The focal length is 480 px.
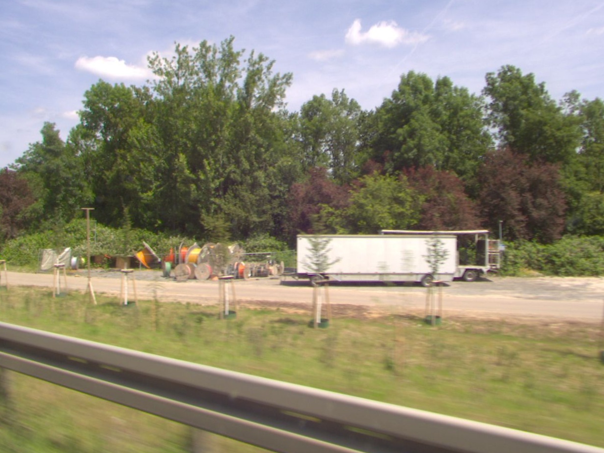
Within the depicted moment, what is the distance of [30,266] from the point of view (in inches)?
1758

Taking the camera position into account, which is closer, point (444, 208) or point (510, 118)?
point (444, 208)

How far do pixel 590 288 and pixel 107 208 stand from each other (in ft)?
183

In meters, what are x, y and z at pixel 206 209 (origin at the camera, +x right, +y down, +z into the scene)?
(-9.56, -1.64, 48.75)

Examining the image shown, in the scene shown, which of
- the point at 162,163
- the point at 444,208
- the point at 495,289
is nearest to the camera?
the point at 495,289

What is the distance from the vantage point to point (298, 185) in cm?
4321

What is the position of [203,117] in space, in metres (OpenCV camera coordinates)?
(-8.52, -9.10, 41.97)

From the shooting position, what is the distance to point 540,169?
40.9 meters

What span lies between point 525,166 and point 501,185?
4404 millimetres

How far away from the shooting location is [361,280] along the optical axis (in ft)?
104

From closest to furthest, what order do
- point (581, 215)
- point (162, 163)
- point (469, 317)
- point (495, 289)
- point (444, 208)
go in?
point (469, 317)
point (495, 289)
point (444, 208)
point (581, 215)
point (162, 163)

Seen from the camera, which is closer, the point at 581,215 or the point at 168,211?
the point at 581,215

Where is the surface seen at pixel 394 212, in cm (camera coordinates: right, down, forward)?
(722, -108, 3790)

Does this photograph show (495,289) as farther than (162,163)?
No

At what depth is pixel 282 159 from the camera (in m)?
43.9

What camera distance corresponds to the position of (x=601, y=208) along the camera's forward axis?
4049 cm

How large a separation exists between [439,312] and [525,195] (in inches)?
847

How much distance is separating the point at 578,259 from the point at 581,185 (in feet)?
24.0

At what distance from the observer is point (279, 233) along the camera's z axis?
5444 centimetres

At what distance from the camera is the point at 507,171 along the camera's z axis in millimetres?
39421

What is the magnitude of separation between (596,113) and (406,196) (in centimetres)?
2338

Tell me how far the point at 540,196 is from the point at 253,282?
24.1 m

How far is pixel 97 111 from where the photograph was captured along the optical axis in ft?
194
